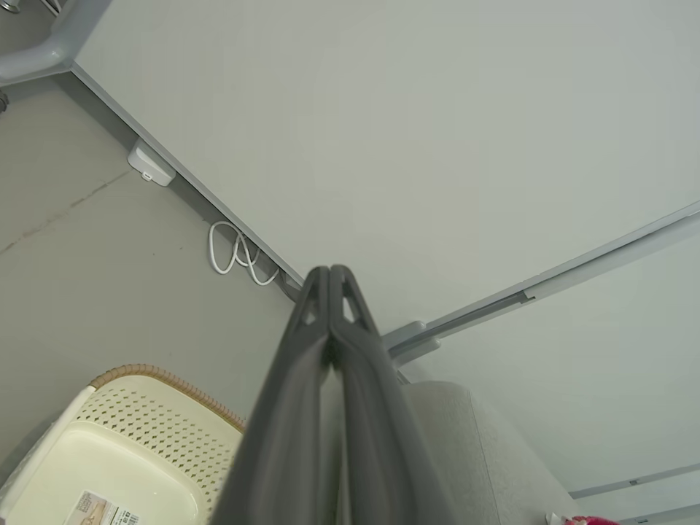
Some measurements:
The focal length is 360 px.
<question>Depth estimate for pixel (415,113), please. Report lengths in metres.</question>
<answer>0.633 m.</answer>
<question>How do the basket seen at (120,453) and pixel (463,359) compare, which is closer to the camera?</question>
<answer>The basket seen at (120,453).</answer>
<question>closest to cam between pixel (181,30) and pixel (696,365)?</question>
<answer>Pixel (181,30).</answer>
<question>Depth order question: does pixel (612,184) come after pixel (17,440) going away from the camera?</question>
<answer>Yes.</answer>
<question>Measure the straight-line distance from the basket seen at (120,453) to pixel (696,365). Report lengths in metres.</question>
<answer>1.347 m.</answer>
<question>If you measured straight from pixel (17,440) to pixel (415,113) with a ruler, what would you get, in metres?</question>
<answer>0.732 m.</answer>
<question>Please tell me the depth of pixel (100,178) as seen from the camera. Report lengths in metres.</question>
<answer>0.631 m.</answer>
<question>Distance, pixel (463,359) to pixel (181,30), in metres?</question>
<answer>1.013 m.</answer>
